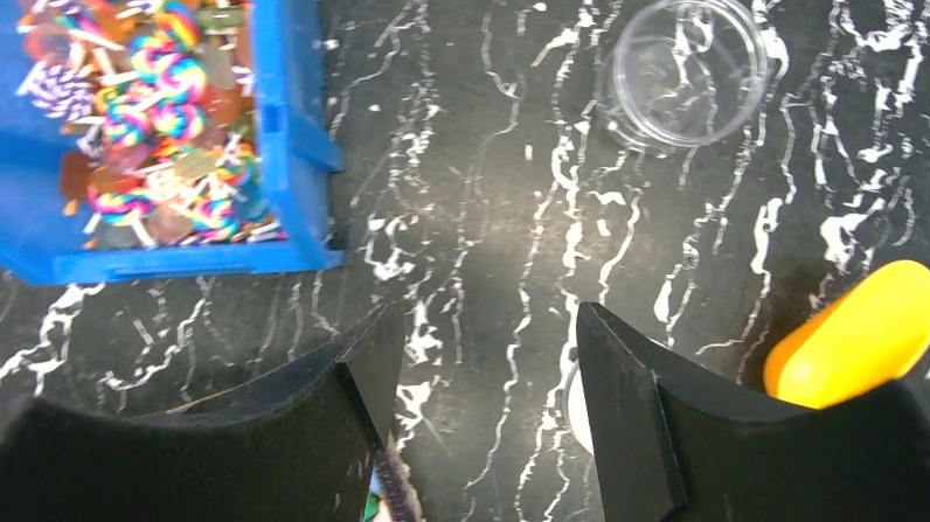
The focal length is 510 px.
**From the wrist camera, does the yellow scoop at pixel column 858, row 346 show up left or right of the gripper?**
right

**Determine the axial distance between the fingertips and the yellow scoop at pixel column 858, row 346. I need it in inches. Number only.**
2.5

